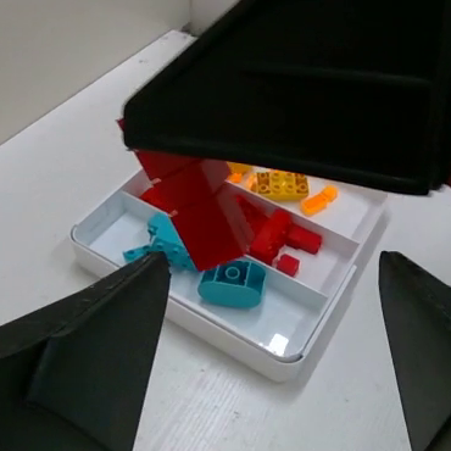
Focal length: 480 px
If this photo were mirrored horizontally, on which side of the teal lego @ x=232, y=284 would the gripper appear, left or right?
left
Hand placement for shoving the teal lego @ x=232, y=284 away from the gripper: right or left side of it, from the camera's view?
right
